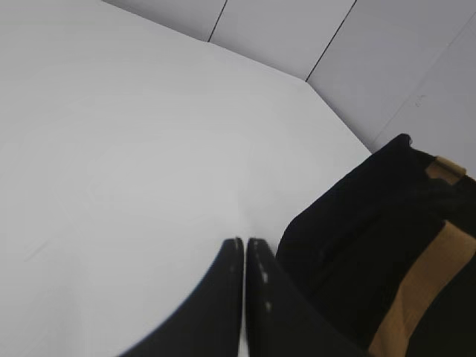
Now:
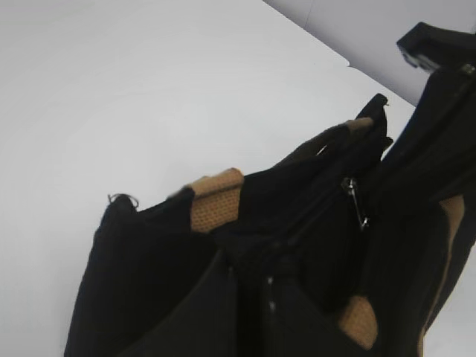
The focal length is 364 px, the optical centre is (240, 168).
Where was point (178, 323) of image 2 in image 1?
on the gripper
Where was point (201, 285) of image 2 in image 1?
on the gripper
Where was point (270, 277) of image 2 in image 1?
on the gripper
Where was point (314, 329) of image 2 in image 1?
on the gripper
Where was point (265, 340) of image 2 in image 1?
on the gripper
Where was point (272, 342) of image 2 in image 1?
on the gripper
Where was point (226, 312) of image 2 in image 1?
on the gripper
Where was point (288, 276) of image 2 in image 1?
on the gripper
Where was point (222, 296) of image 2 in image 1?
on the gripper
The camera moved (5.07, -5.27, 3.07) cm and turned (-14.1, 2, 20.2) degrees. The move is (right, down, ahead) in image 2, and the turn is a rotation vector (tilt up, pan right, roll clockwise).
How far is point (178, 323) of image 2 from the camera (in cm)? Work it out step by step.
In image 1: it moves with the camera, so can't triangulate
Depth: about 7.2 cm
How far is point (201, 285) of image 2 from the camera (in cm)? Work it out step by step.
In image 1: it moves with the camera, so can't triangulate
Depth: about 8.7 cm
